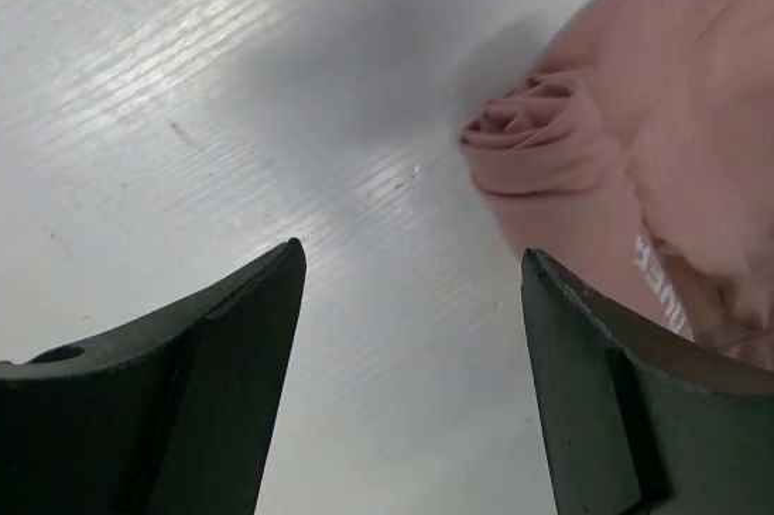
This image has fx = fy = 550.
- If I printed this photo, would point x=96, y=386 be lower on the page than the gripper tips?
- Yes.
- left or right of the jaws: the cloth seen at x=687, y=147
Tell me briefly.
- Right, as far as I can tell.
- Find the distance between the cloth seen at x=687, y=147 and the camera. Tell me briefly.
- Close to 9.9 in.
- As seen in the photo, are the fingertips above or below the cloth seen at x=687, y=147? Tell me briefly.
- The fingertips appear below the cloth seen at x=687, y=147 in the photo.
